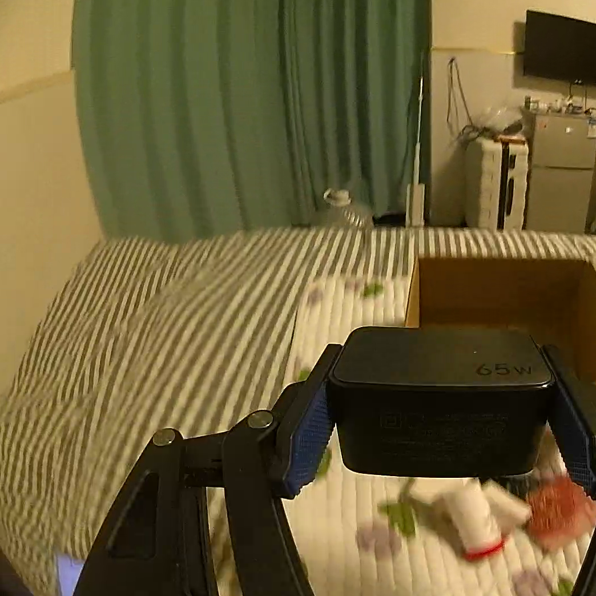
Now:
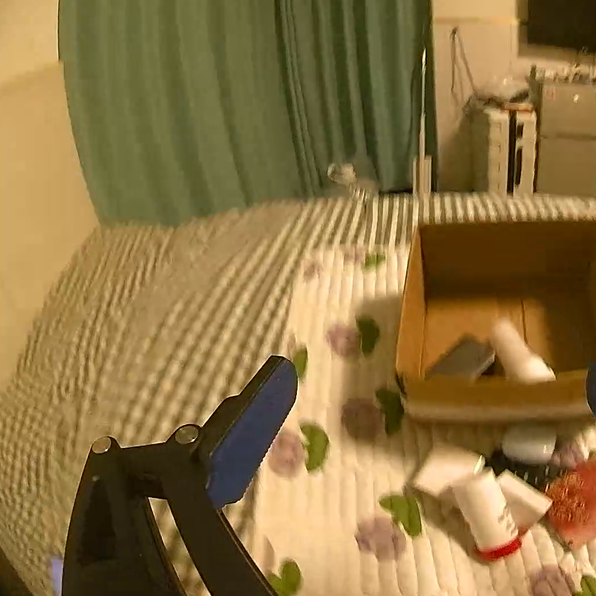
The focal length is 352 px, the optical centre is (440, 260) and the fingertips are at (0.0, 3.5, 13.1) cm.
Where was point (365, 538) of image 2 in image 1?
[364, 539]
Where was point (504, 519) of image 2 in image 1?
[489, 524]
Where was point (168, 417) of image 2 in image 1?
[183, 427]
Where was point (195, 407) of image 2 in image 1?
[209, 419]
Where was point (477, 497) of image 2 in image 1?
[464, 505]
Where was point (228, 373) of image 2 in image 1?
[240, 389]
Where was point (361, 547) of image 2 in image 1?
[360, 547]
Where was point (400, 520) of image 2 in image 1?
[396, 523]
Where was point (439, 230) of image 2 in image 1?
[434, 263]
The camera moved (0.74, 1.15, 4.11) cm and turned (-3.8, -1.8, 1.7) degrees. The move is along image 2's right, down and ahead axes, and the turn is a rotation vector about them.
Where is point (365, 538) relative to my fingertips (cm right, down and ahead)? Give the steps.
Match in image 1: (364, 539)
Lens distortion: too large to triangulate
Depth by eye ~ 21.6 cm
Right of the camera ~ -6.1 cm
Down from the camera ~ 22.7 cm
From the fingertips = (right, down, depth) - fingertips = (-6.1, 22.7, 21.6) - (0.0, 3.5, 13.1) = (-6.1, 19.2, 8.5) cm
Between the fingers? no
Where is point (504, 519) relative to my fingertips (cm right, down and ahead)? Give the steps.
Match in image 1: (489, 524)
Lens distortion: too large to triangulate
Depth by eye ~ 21.3 cm
Right of the camera ~ 4.9 cm
Down from the camera ~ 19.9 cm
From the fingertips = (right, down, depth) - fingertips = (4.9, 19.9, 21.3) - (0.0, 3.5, 13.1) = (4.9, 16.4, 8.2) cm
Between the fingers? no
